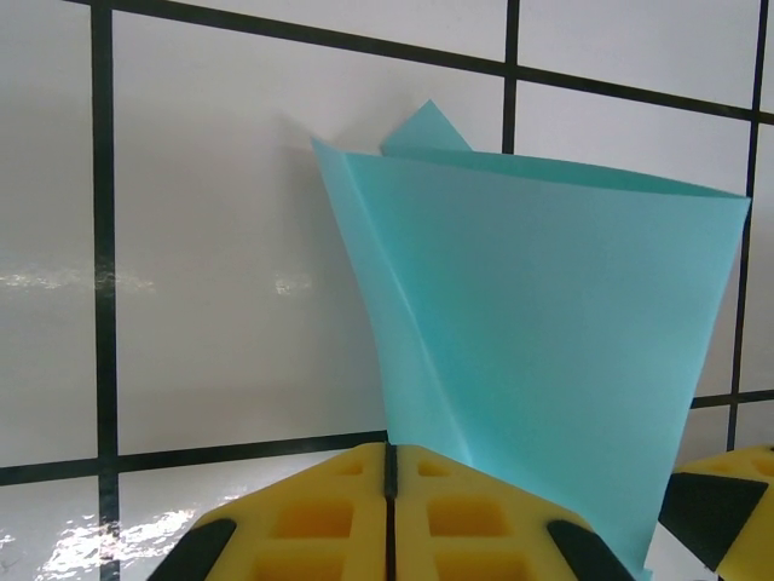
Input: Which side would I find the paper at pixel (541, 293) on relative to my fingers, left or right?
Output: right
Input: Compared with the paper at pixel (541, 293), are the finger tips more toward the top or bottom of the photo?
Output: bottom
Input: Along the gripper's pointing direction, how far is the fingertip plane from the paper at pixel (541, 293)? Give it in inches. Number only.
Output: 2.2
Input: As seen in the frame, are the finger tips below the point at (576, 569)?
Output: no
